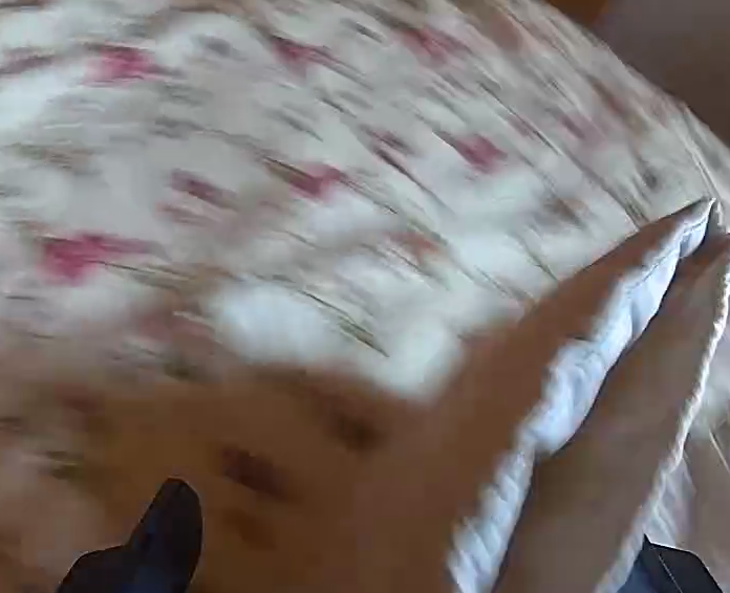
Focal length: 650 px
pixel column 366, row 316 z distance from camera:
23 cm.
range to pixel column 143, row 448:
16 cm.
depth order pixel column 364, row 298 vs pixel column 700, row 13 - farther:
Pixel column 700, row 13.
